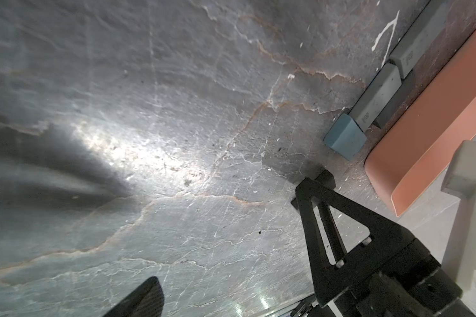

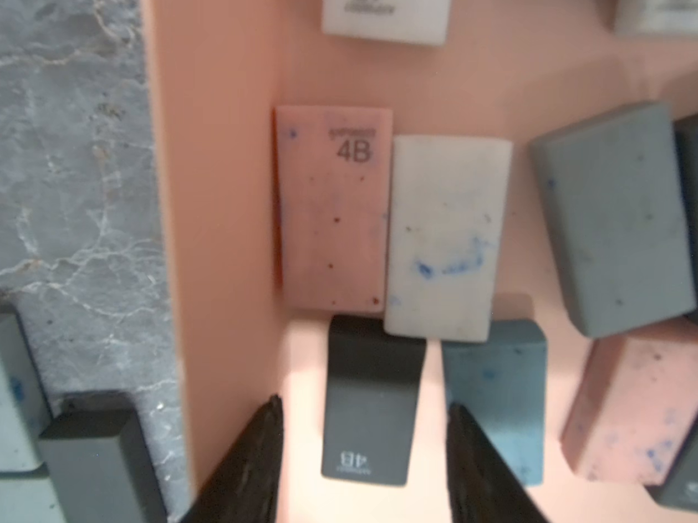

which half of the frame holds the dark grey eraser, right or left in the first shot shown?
Right
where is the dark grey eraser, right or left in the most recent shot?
Left
